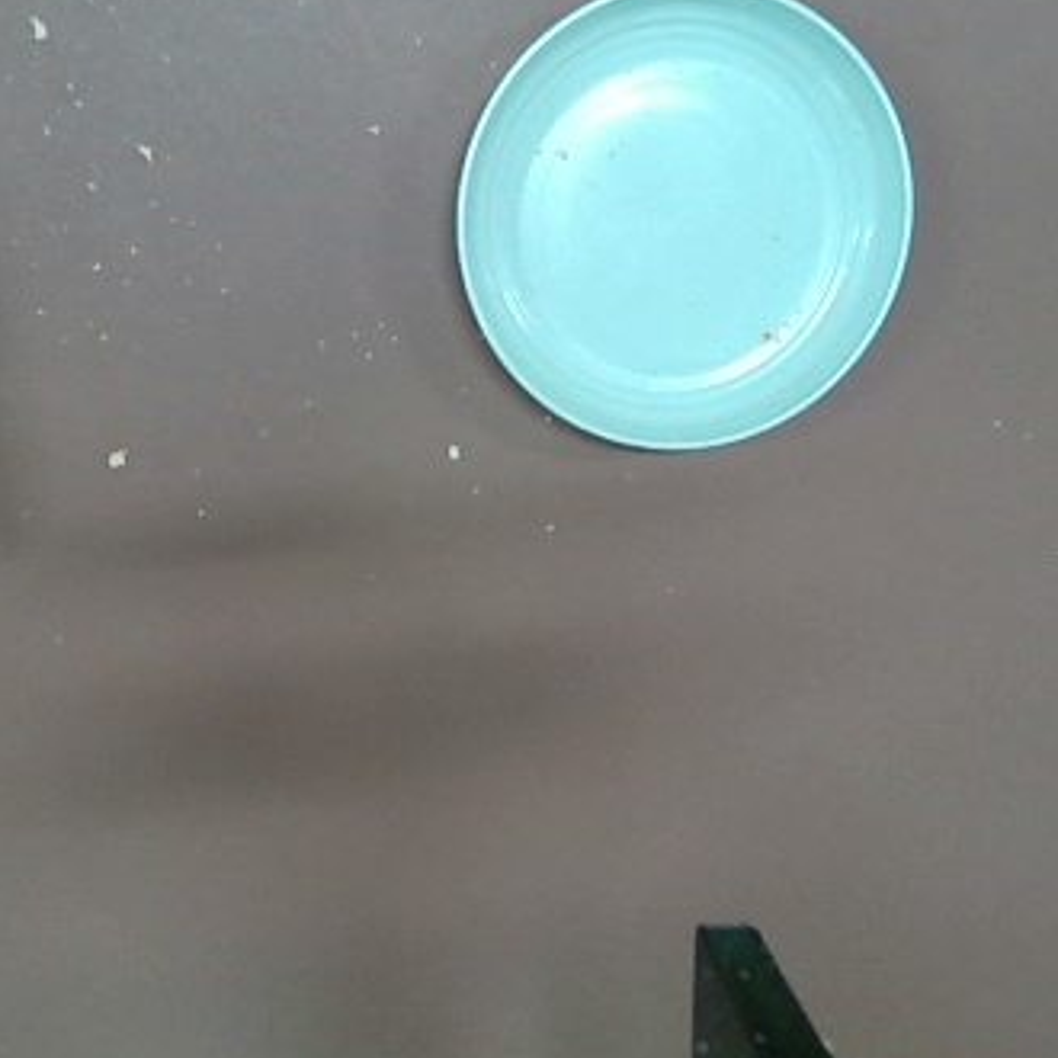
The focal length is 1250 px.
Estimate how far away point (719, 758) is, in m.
0.61
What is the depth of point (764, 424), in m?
0.56
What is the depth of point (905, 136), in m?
0.55
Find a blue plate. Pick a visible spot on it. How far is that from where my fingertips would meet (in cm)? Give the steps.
Where the fingertips would meet: pixel (333, 951), depth ≈ 16.4 cm
Blue plate: pixel (690, 181), depth ≈ 54.3 cm
Forward = object depth - fingertip depth = 54.3 - 16.4 = 37.9 cm
Right of the fingertips ≈ 13.3 cm
Down from the fingertips ≈ -19.4 cm
Straight-line distance = sqrt(forward^2 + right^2 + down^2) = sqrt(37.9^2 + 13.3^2 + (-19.4)^2) = 44.6 cm
